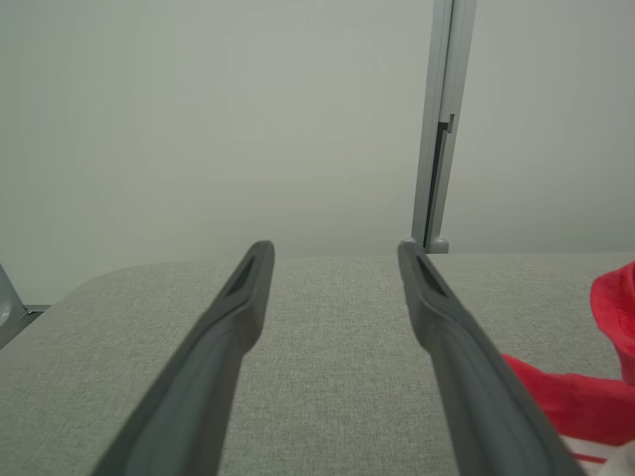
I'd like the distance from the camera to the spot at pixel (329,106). 59.2 cm.
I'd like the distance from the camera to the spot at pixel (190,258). 78.6 cm.
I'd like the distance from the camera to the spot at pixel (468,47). 52.1 cm.
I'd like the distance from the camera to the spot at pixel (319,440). 21.5 cm.
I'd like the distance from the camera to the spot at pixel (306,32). 53.7 cm.
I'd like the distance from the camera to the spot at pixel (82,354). 31.2 cm.
